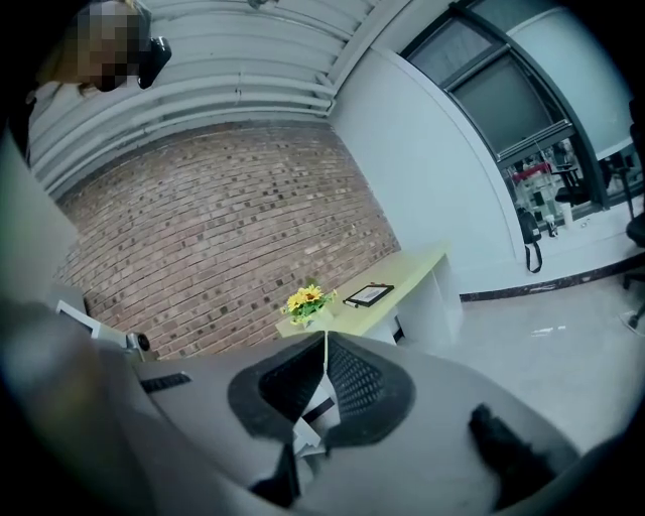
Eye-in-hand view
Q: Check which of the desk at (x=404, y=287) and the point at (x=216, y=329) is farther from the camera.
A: the point at (x=216, y=329)
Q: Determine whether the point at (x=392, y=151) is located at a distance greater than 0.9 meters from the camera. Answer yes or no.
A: yes
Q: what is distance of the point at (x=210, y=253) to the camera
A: 0.815 meters
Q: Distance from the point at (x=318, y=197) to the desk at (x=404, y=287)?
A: 1.026 meters
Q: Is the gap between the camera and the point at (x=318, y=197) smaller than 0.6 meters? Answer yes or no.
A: no
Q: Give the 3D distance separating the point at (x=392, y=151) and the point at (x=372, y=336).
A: 1.578 meters
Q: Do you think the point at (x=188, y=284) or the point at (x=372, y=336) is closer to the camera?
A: the point at (x=372, y=336)
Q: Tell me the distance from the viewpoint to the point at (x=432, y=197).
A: 1.129 meters
